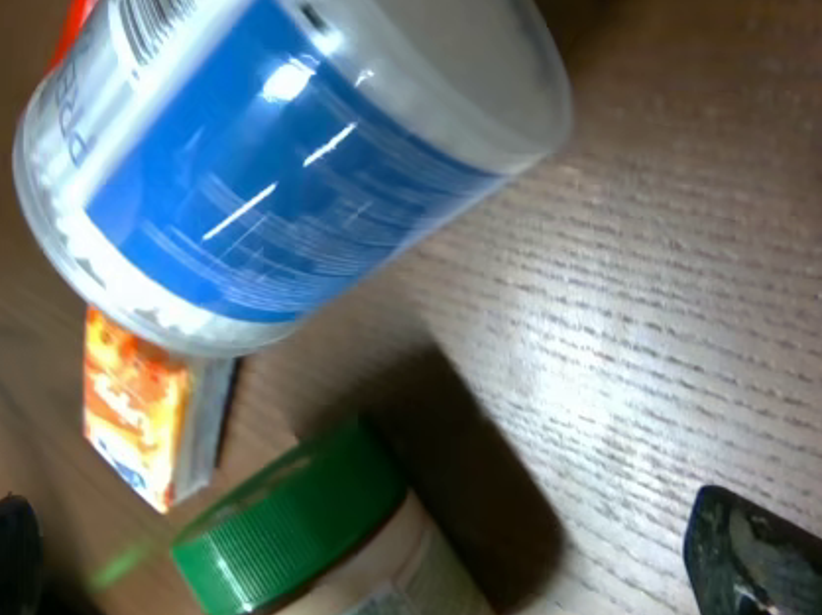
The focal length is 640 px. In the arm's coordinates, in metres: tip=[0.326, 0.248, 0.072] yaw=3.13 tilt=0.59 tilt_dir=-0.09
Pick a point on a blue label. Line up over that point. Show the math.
Blue label: at (260, 128)
Spot straight below the gripper: (539, 350)
Error right in the picture ≈ -0.027 m
Error up in the picture ≈ 0.058 m
Picture right, in the arm's axes = (cos(yaw), sin(yaw)) = (cos(3.13), sin(3.13)) = (-1.000, 0.012)
Picture up, in the arm's axes = (-sin(yaw), cos(yaw)) = (-0.012, -1.000)
Move = error right · picture right + error up · picture up = -0.027 · (-1.000, 0.012) + 0.058 · (-0.012, -1.000) = (0.026, -0.058) m
New position = tip + move = (0.326, 0.248) + (0.026, -0.058) = (0.352, 0.190) m
Length of the move = √(0.026² + (-0.058)²) = 0.064 m
Lined up before the move (within 0.02 m)? 0.064 ≥ 0.02, so no
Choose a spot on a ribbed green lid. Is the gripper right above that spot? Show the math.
Ribbed green lid: at (286, 525)
Spot straight below the gripper: (539, 350)
Error right in the picture ≈ -0.041 m
Error up in the picture ≈ -0.037 m
Picture right, in the arm's axes = (cos(yaw), sin(yaw)) = (cos(3.13), sin(3.13)) = (-1.000, 0.012)
Picture up, in the arm's axes = (-sin(yaw), cos(yaw)) = (-0.012, -1.000)
Move = error right · picture right + error up · picture up = -0.041 · (-1.000, 0.012) + (-0.037) · (-0.012, -1.000) = (0.041, 0.037) m
New position = tip + move = (0.326, 0.248) + (0.041, 0.037) = (0.367, 0.285) m
Length of the move = √(0.041² + 0.037²) = 0.055 m
Lined up (within 0.02 m)? 0.055 ≥ 0.02, so no
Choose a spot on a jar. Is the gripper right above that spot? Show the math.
Jar: at (325, 574)
Spot straight below the gripper: (539, 350)
Error right in the picture ≈ -0.029 m
Error up in the picture ≈ -0.048 m
Picture right, in the arm's axes = (cos(yaw), sin(yaw)) = (cos(3.13), sin(3.13)) = (-1.000, 0.012)
Picture up, in the arm's axes = (-sin(yaw), cos(yaw)) = (-0.012, -1.000)
Move = error right · picture right + error up · picture up = -0.029 · (-1.000, 0.012) + (-0.048) · (-0.012, -1.000) = (0.030, 0.048) m
New position = tip + move = (0.326, 0.248) + (0.030, 0.048) = (0.356, 0.296) m
Length of the move = √(0.030² + 0.048²) = 0.057 m
Lined up (within 0.02 m)? 0.057 ≥ 0.02, so no
